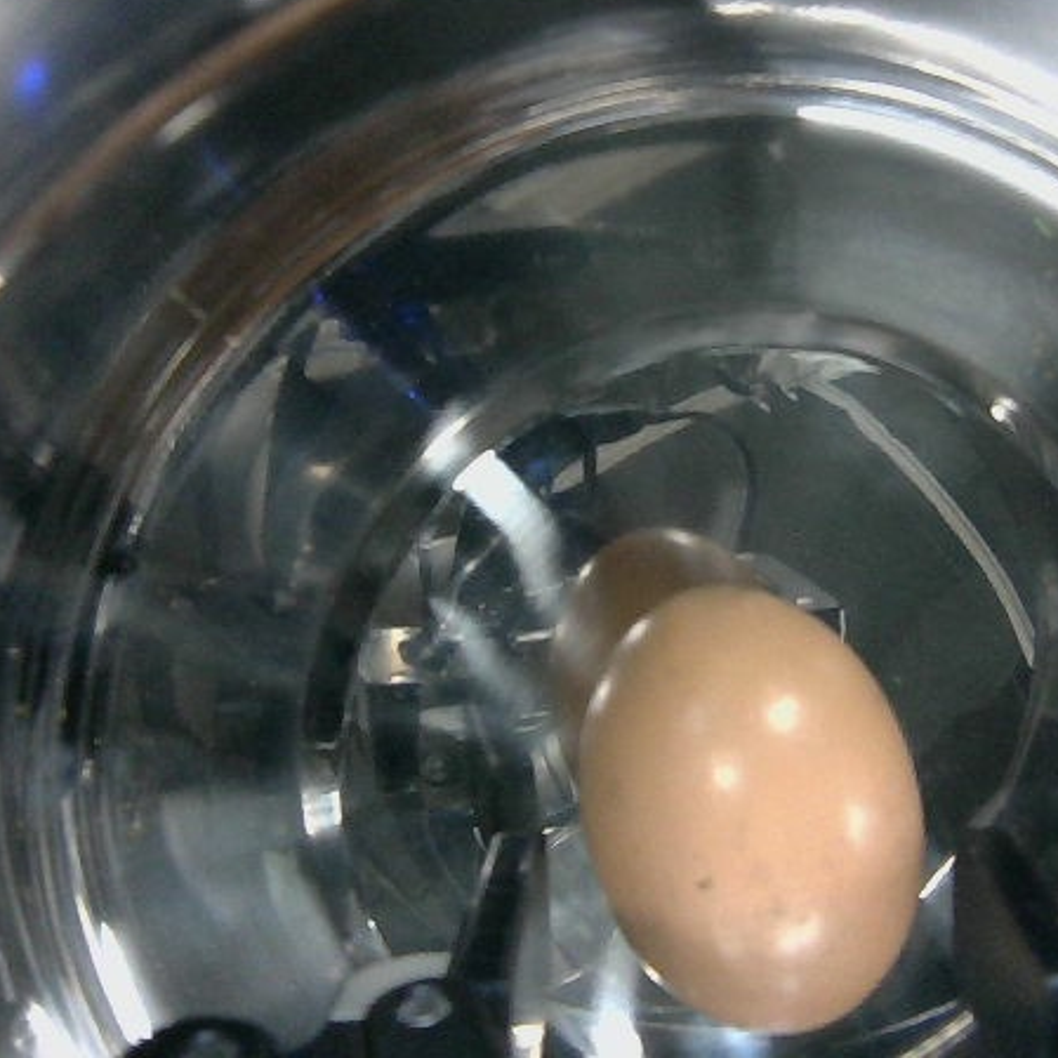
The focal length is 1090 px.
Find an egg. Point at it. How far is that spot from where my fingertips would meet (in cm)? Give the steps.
Where the fingertips would meet: at (745, 887), depth: about 16.0 cm
Egg: at (752, 804), depth: about 13.1 cm
Forward = object depth - fingertip depth = 13.1 - 16.0 = -2.9 cm
Right of the fingertips: about -0.1 cm
Down from the fingertips: about -2.1 cm
Distance = sqrt(forward^2 + right^2 + down^2) = sqrt((-2.9)^2 + (-0.1)^2 + (-2.1)^2) = 3.6 cm
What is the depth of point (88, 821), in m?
0.177
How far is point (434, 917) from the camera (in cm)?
23.7
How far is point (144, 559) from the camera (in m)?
0.207
